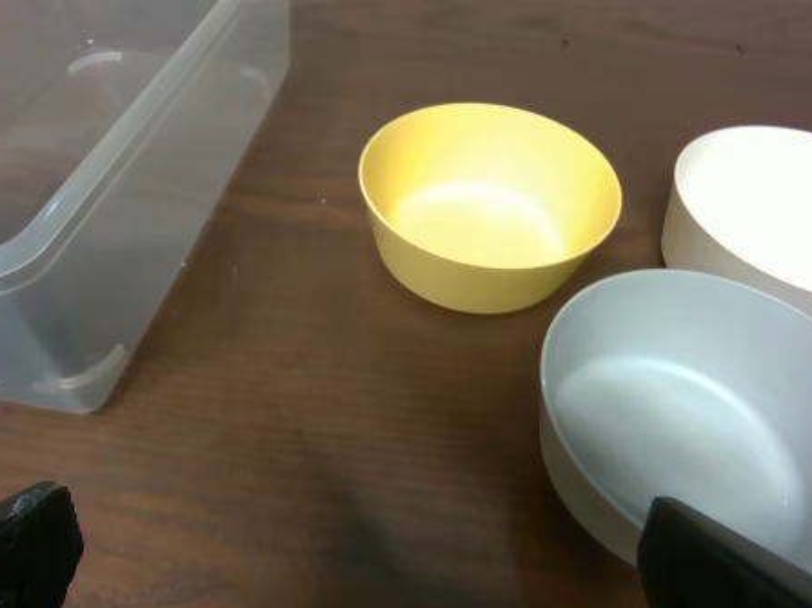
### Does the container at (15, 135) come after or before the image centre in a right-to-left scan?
After.

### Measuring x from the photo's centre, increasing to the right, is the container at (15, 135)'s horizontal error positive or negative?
Negative.

